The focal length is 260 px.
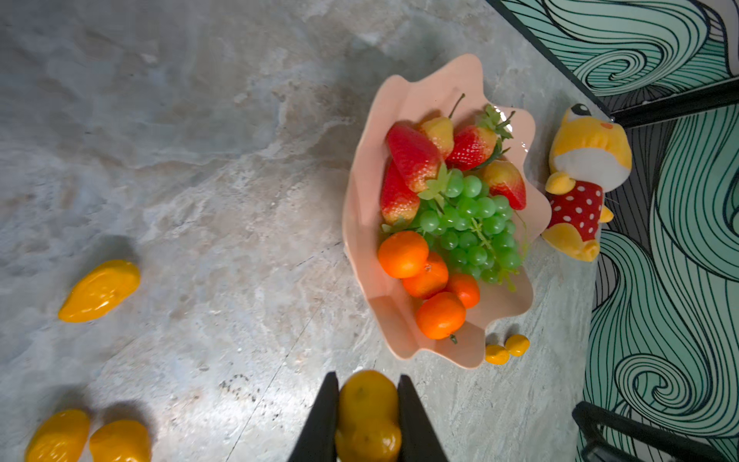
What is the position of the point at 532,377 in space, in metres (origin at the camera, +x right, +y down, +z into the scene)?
(0.273, 0.211, 0.419)

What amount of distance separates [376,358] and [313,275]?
0.357ft

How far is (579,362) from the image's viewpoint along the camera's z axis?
50.2 cm

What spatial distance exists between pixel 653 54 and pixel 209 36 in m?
0.64

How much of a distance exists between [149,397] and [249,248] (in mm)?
113

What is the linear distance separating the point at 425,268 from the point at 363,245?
0.201ft

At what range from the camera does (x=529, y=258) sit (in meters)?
0.40

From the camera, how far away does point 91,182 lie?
6.17 inches

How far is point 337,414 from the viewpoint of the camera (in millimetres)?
80

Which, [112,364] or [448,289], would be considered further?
[448,289]

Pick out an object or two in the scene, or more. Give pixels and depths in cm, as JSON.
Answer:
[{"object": "yellow-orange kumquat", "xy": [368, 412], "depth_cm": 7.5}]

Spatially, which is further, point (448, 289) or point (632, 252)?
point (632, 252)

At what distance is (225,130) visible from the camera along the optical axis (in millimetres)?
190

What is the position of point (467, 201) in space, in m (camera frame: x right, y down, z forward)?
(0.095, -0.030, 0.236)

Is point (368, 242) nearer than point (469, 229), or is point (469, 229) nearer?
point (368, 242)

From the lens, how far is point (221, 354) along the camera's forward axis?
196 millimetres

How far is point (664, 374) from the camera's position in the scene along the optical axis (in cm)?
48.2

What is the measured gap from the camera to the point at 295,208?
0.716 feet
